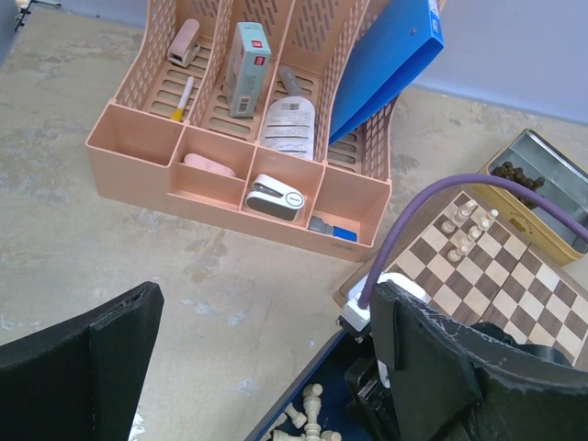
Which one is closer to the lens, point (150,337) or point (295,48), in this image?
Point (150,337), it seems.
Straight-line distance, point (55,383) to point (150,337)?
It comes to 2.1 in.
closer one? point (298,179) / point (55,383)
point (55,383)
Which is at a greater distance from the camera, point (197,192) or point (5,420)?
Point (197,192), it's more distant.
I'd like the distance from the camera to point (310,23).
The depth is 22.7 in.
